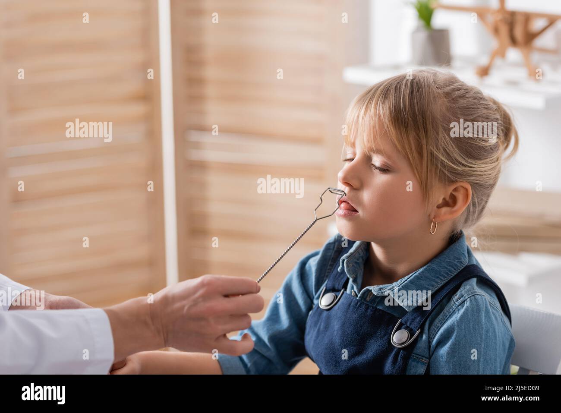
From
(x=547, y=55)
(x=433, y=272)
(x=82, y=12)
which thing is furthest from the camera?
(x=82, y=12)

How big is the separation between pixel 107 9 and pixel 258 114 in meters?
0.66

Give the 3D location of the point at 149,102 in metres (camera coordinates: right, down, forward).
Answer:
(-0.50, -0.40, 2.53)

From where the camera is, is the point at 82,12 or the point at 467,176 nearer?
the point at 467,176

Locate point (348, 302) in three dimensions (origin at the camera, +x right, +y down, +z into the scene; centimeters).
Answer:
(12, 16, 111)

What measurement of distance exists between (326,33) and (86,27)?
2.79ft

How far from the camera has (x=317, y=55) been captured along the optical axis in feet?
7.56

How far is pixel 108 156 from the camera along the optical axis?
8.07 ft

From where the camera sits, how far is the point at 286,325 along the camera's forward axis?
1179 mm

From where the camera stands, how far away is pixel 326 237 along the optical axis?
238 centimetres

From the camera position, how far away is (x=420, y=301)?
1032 millimetres

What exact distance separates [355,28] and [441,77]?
3.97 feet

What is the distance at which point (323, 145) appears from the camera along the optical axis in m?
2.36

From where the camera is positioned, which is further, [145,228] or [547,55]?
[145,228]

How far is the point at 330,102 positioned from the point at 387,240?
126 centimetres

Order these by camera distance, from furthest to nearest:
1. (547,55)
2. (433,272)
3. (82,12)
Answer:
(82,12) → (547,55) → (433,272)

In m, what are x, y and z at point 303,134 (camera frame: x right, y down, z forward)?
(0.08, -0.26, 2.40)

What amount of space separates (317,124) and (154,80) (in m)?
0.66

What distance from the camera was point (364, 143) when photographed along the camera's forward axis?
3.57 feet

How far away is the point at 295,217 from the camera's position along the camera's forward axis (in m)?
2.43

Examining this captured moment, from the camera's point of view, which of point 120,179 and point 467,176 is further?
point 120,179

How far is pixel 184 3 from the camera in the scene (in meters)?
2.45

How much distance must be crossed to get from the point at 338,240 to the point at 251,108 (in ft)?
4.39
